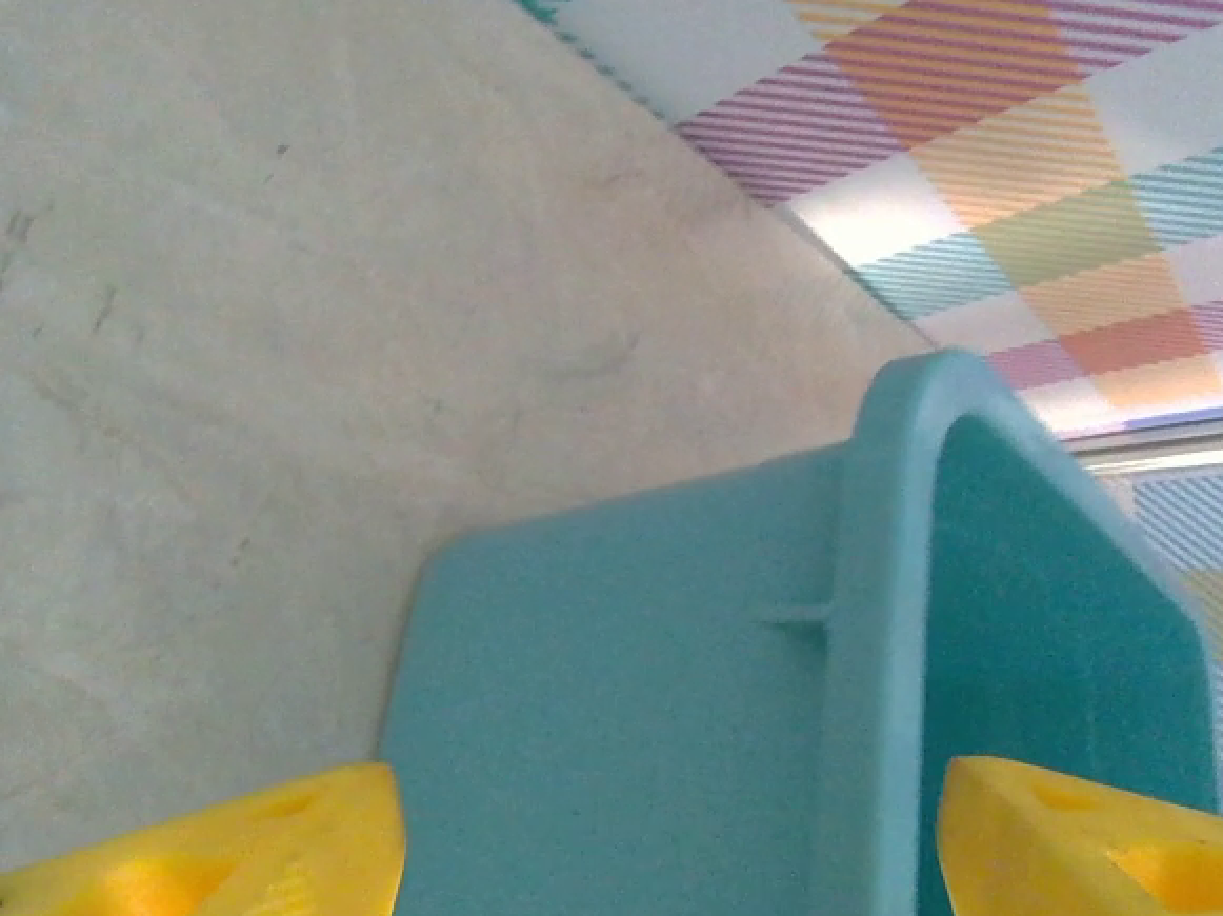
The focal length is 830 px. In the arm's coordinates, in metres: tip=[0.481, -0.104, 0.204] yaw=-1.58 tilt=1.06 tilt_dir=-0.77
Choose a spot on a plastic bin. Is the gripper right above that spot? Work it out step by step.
Plastic bin: pixel (685, 704)
Spot straight below the gripper: (102, 741)
Offset right in the image ≈ 0.069 m
Offset up in the image ≈ 0.010 m
Image right, in the arm's axes = (cos(yaw), sin(yaw)) = (cos(-1.58), sin(-1.58)) = (-0.009, -1.000)
Image up, in the arm's axes = (-sin(yaw), cos(yaw)) = (1.000, -0.009)
Move = offset right × image right + offset up × image up = 0.069 × (-0.009, -1.000) + 0.010 × (1.000, -0.009) = (0.009, -0.069) m
Target = tip + move = (0.481, -0.104) + (0.009, -0.069) = (0.490, -0.173) m
Distance to move = √(0.009² + (-0.069)²) = 0.070 m
Lined up (within 0.02 m)? 0.070 ≥ 0.02, so no
